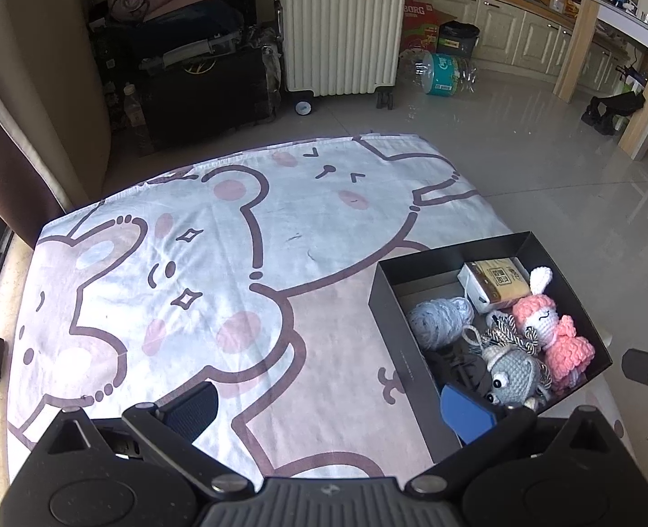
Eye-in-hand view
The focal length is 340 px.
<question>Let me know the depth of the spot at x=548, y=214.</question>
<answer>about 73.4 centimeters</answer>
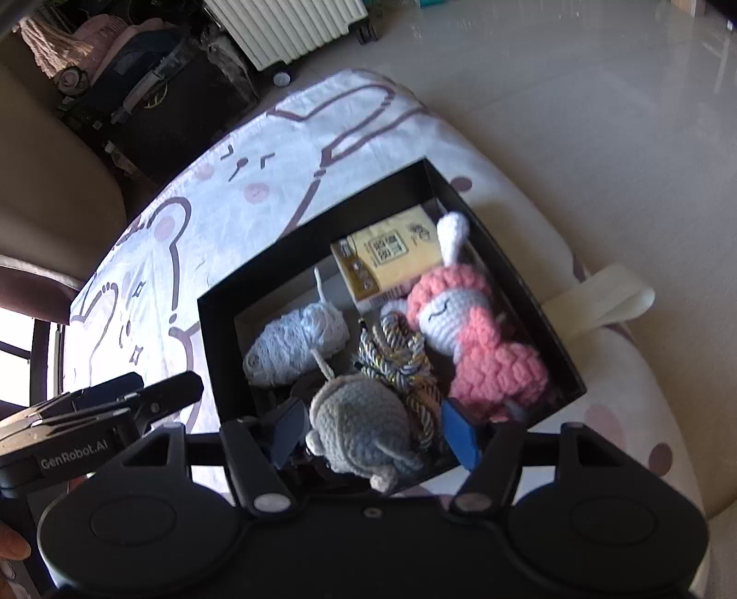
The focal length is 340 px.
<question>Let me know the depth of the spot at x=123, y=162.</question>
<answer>about 68.1 centimeters</answer>
